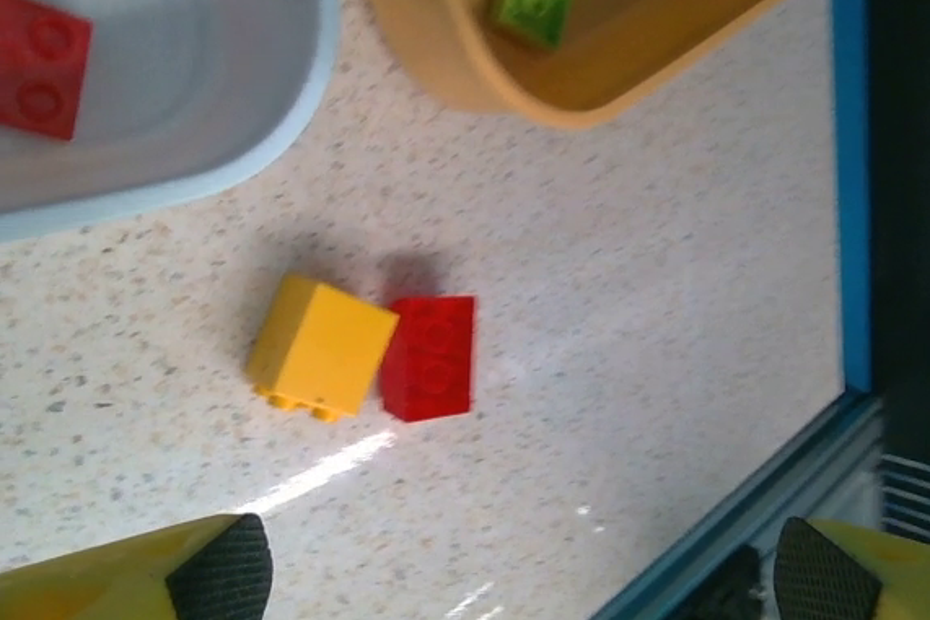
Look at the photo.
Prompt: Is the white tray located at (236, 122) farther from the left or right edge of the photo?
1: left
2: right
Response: 2: right

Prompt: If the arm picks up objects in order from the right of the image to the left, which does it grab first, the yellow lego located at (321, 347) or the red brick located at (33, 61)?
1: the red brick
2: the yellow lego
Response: 2: the yellow lego

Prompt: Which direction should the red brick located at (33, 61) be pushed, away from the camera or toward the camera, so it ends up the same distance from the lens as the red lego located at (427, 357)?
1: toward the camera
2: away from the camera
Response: 2: away from the camera

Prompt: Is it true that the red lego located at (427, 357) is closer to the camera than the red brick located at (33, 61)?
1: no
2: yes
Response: 1: no

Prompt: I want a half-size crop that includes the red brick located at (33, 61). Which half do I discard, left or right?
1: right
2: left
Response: 1: right

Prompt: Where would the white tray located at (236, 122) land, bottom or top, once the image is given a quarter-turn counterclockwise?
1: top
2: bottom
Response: 2: bottom

